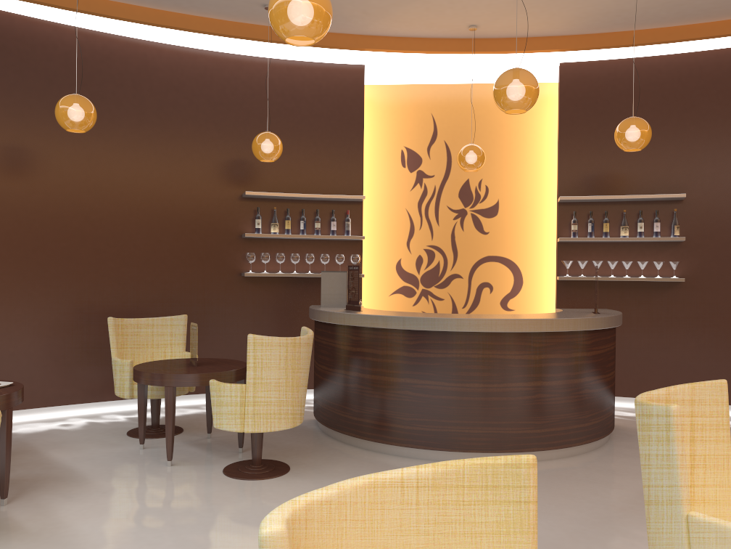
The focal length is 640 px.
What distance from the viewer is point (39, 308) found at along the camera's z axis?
6145 millimetres

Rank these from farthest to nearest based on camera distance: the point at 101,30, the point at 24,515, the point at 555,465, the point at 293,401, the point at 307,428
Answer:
the point at 101,30 > the point at 307,428 > the point at 555,465 > the point at 293,401 > the point at 24,515

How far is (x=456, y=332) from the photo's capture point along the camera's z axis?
4.84 metres

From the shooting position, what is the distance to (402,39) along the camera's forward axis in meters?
7.02

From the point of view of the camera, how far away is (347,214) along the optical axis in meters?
7.21

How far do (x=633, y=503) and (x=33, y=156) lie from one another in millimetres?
5841

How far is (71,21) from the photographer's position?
6.38 metres

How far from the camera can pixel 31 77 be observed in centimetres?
609

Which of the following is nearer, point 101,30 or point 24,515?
point 24,515

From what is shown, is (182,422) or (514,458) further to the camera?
(182,422)

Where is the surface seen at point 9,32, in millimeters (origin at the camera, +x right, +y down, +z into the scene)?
(-3295, -2240, 5973)

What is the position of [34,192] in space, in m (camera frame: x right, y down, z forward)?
(-3.14, -0.78, 6.11)

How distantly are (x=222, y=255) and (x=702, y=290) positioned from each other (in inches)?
201

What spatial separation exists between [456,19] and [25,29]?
4157mm

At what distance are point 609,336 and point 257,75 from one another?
4.58 m

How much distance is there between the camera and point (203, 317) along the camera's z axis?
6936 mm

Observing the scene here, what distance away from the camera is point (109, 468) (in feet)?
15.2

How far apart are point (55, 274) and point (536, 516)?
587cm

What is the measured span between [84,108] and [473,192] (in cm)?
469

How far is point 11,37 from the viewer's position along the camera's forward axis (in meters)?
5.99

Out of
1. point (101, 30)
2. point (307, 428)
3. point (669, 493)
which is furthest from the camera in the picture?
point (101, 30)

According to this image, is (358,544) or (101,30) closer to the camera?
(358,544)

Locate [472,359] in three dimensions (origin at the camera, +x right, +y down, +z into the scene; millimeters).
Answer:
(803, 634, 4823)
